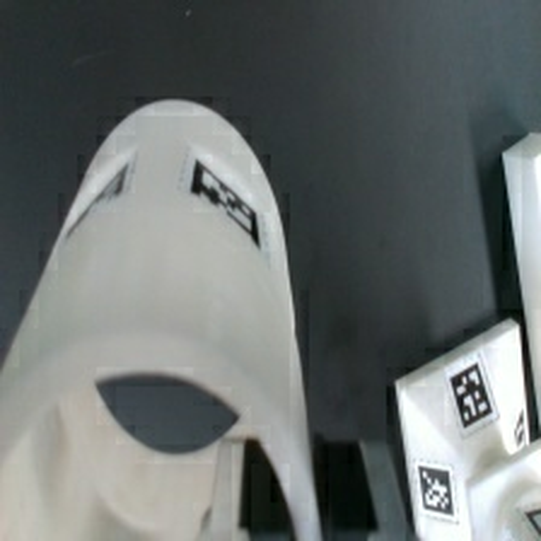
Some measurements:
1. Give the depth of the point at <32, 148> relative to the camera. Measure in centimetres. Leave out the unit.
23.3
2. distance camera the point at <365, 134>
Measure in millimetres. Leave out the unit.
248
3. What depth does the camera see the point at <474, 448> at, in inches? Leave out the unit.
9.9
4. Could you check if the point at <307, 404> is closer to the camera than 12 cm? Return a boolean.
False
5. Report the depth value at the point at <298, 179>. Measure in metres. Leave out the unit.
0.248
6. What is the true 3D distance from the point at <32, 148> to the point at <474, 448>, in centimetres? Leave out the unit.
29.9
